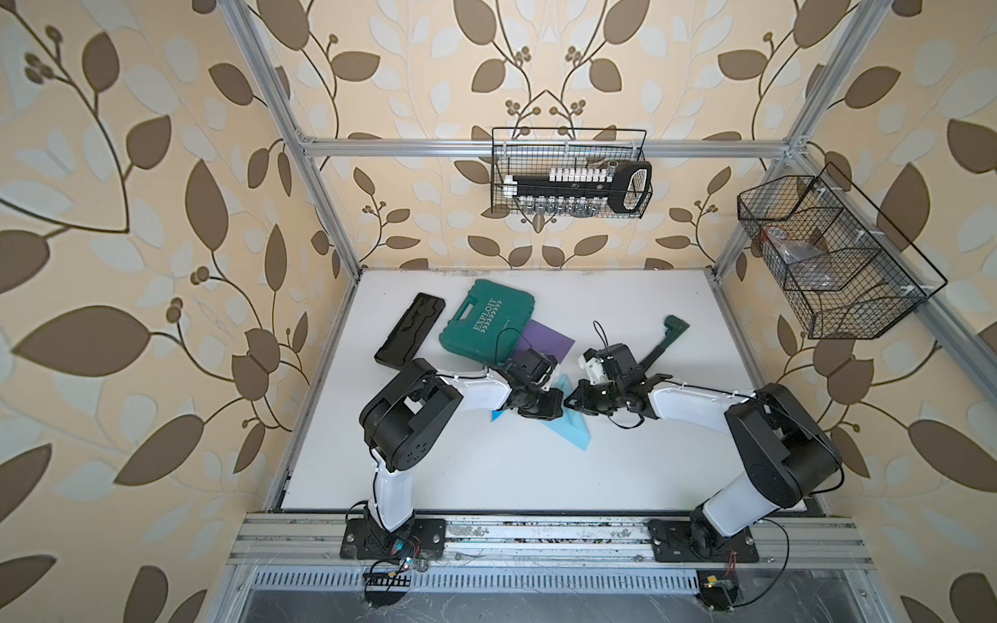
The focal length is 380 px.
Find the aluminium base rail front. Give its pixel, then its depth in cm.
(472, 542), 75.6 cm
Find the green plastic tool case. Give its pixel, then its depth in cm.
(489, 325), 103.0 cm
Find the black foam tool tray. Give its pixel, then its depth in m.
(403, 343), 1.037 m
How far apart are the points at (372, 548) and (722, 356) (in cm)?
92.6
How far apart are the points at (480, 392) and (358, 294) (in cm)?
75.6
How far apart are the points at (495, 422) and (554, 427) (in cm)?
14.2
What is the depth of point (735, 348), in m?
1.04
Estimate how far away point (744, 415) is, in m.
0.48
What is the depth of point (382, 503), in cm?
58.8
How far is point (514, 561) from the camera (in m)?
0.72
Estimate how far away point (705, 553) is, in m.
0.67
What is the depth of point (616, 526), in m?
0.77
